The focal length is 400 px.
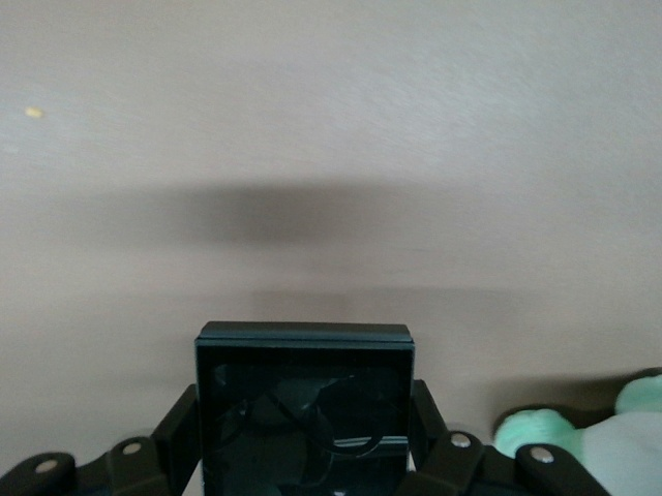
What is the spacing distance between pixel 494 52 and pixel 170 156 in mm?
155

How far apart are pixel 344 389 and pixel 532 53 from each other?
6.26 inches

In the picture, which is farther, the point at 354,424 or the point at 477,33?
the point at 477,33

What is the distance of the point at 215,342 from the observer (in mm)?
131

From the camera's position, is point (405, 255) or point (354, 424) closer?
point (354, 424)

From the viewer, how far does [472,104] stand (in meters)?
0.177

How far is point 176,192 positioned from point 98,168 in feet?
0.133

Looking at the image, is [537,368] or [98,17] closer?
[98,17]

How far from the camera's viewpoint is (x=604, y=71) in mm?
170

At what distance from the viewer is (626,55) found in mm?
168

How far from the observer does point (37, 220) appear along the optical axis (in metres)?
0.204

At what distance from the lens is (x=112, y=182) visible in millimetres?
197

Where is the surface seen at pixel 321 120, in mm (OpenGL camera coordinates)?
(-6, 59, -183)

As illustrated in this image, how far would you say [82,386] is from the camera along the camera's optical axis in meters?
0.224

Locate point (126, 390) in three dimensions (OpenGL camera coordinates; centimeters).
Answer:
(-11.6, -7.9, -22.3)

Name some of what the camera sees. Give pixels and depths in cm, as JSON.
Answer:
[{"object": "phone", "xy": [304, 413], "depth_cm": 13.3}]

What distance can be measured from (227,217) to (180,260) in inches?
1.34

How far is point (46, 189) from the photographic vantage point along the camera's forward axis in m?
0.200
